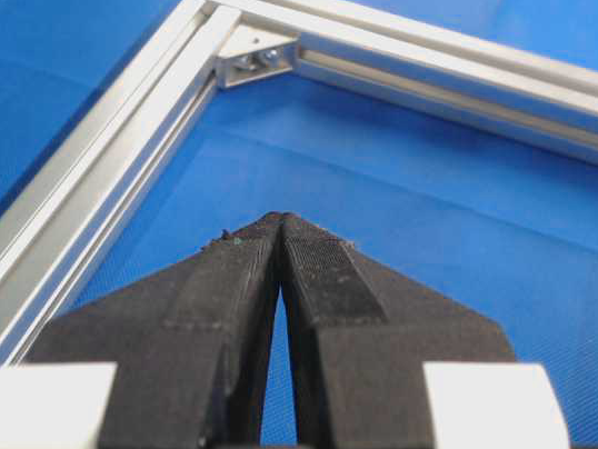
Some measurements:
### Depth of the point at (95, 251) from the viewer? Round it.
26 cm

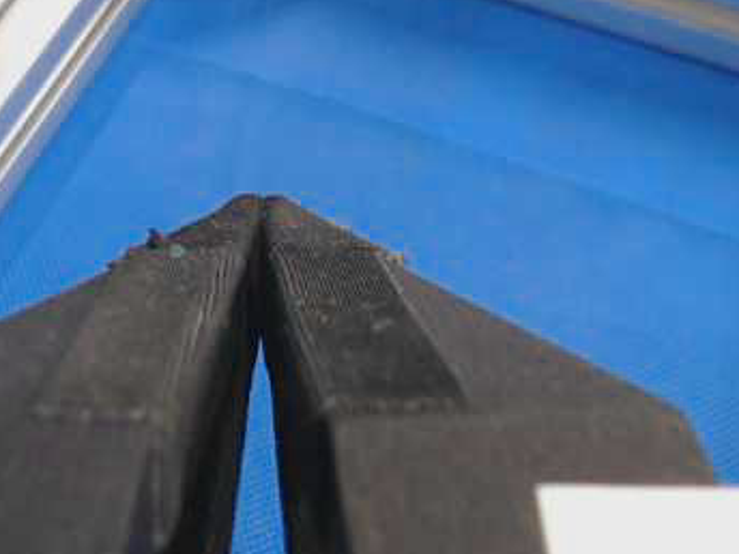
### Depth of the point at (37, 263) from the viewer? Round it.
27 cm

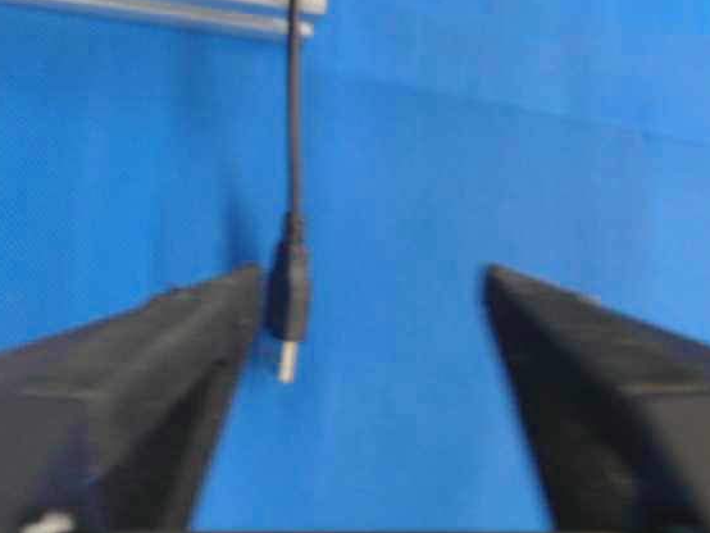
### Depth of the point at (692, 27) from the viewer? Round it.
30 cm

